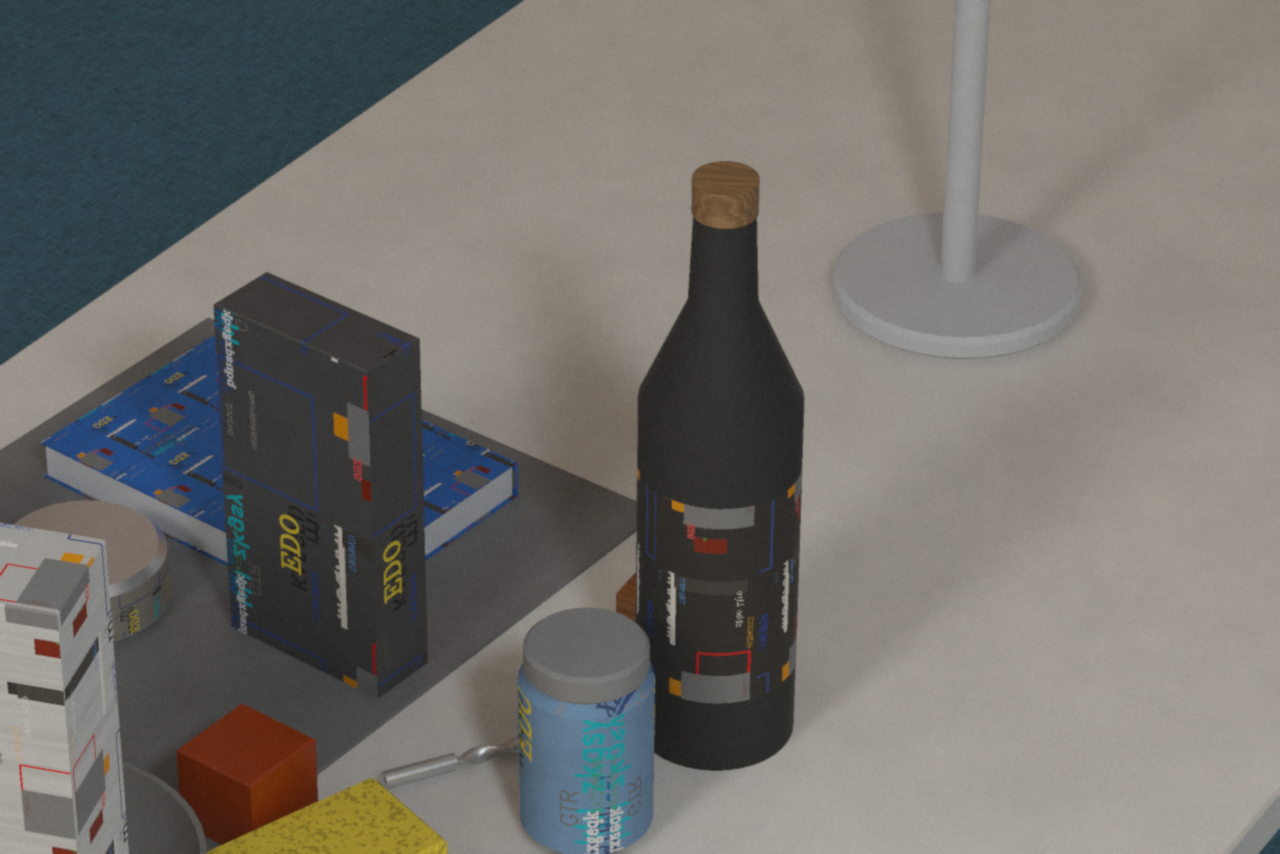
Between the spot at pixel 92,339 and the jar near 586,732, the more distant from the lens is the spot at pixel 92,339.
The distance between the lens and the spot at pixel 737,739 is 2.04 m.
The straight-line distance between the spot at pixel 771,744 and the box near 323,482 is 0.24 m.
